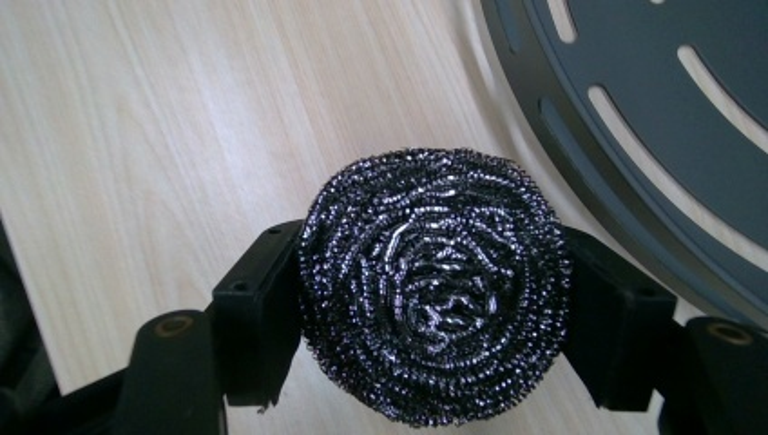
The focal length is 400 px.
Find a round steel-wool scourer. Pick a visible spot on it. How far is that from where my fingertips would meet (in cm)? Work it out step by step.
Where the fingertips would meet: at (414, 240), depth ≈ 11.2 cm
Round steel-wool scourer: at (435, 265), depth ≈ 6.4 cm
Ahead = object depth - fingertip depth = 6.4 - 11.2 = -4.8 cm
Right of the fingertips ≈ 0.0 cm
Down from the fingertips ≈ 0.1 cm
Distance = sqrt(ahead^2 + right^2 + down^2) = sqrt((-4.8)^2 + 0.0^2 + 0.1^2) = 4.8 cm
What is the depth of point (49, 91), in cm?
17.8
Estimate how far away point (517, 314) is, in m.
0.067
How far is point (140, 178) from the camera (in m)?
0.176
